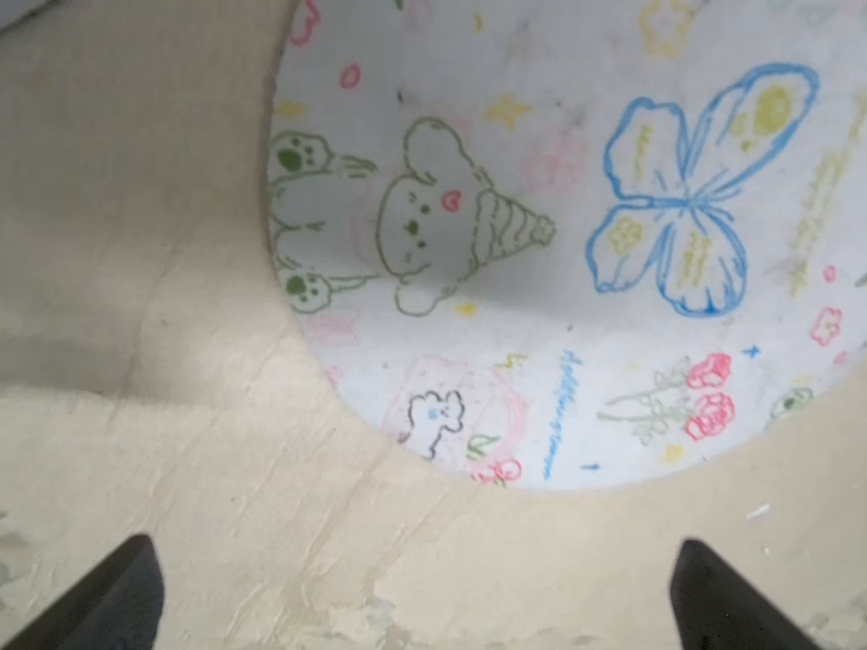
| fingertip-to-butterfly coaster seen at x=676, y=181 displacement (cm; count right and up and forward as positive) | (5.5, 5.0, 5.7) |
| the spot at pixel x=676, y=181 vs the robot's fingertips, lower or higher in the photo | higher |
